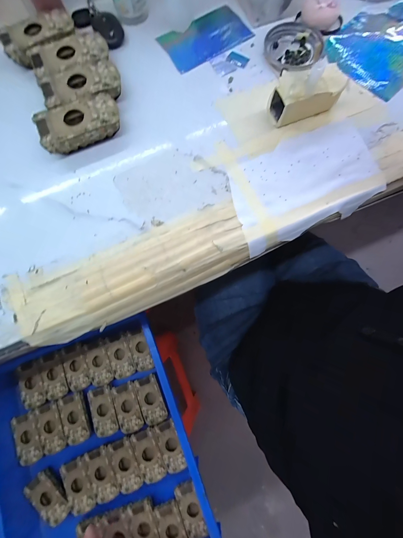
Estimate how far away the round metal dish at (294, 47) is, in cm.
29.2
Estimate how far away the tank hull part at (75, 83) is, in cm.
27.5
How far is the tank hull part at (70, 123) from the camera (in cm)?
26.3
